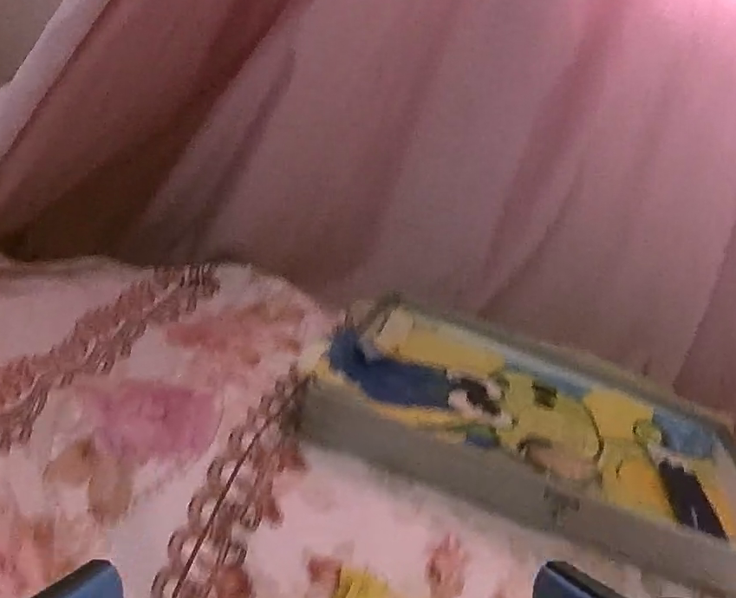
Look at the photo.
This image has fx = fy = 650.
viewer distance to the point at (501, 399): 0.529 m.
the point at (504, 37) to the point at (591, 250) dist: 0.246 m.
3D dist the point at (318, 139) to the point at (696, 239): 0.406 m.
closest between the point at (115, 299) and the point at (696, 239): The point at (115, 299).
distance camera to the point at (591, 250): 0.668 m.
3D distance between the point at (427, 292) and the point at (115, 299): 0.344 m.
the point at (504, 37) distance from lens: 0.638 m.
